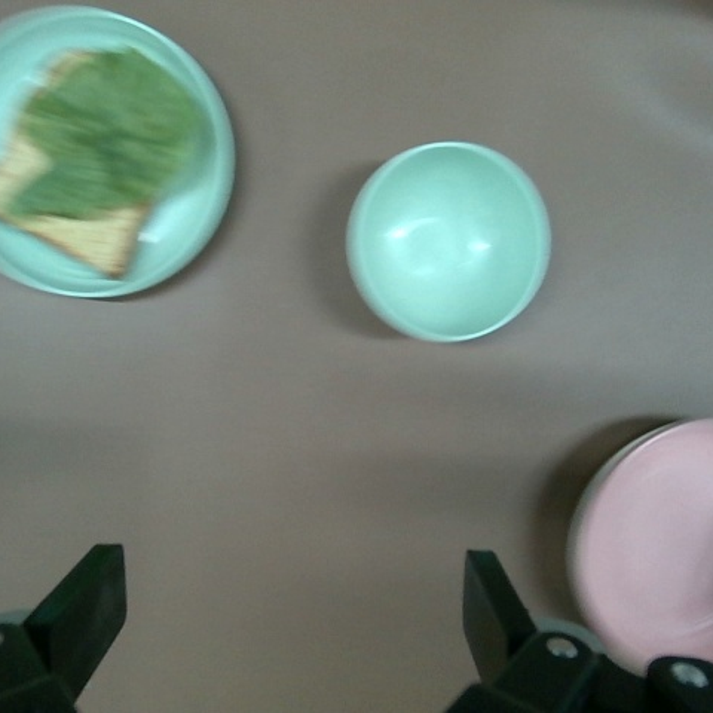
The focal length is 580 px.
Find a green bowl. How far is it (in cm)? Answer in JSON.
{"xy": [450, 239], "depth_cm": 43.1}
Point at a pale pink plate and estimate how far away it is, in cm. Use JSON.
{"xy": [691, 544], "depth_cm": 44.6}
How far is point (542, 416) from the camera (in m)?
0.46
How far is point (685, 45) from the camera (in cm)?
44.7
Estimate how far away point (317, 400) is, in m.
0.44
